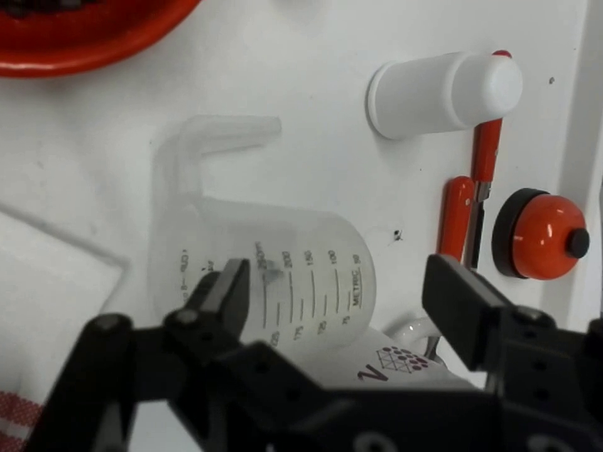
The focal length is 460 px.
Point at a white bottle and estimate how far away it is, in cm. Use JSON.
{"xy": [428, 96], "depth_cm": 23.8}
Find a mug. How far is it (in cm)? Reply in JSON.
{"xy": [379, 363], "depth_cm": 25.0}
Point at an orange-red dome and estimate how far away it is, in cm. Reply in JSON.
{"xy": [548, 236], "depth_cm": 32.6}
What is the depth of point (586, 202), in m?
0.367
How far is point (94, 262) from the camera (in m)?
0.205
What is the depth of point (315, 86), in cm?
25.1
